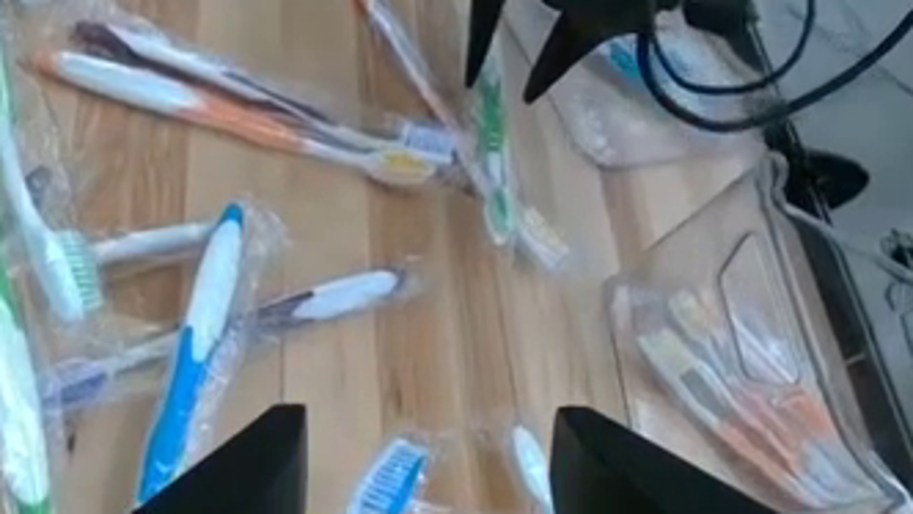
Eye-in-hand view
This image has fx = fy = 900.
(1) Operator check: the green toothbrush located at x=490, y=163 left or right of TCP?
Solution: right
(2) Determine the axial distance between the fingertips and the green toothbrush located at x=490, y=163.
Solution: 349 mm
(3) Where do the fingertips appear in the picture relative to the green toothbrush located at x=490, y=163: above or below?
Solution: below
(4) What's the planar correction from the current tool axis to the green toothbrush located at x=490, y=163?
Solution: 62 mm right, 43 mm down
